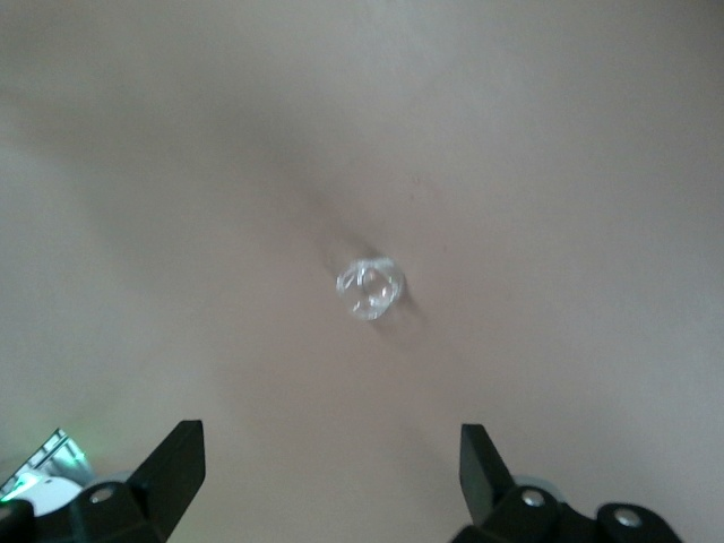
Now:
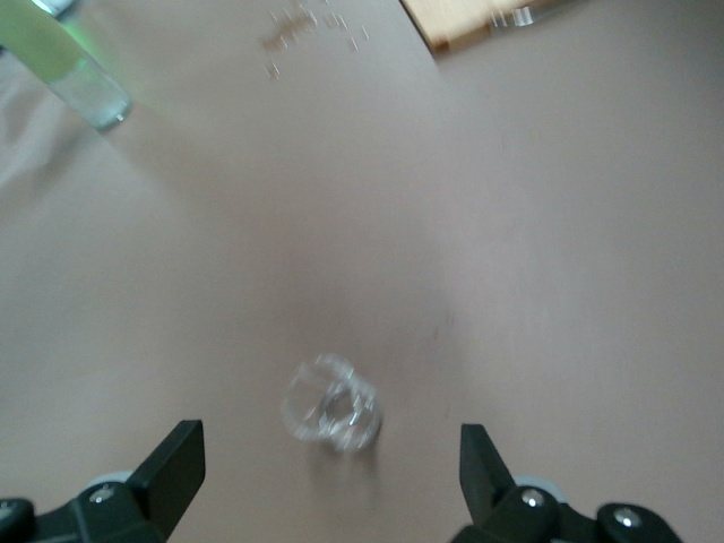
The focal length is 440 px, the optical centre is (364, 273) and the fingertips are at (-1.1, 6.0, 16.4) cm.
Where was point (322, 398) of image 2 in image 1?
[362, 287]
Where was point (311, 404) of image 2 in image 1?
[357, 298]
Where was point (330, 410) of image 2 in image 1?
[371, 290]
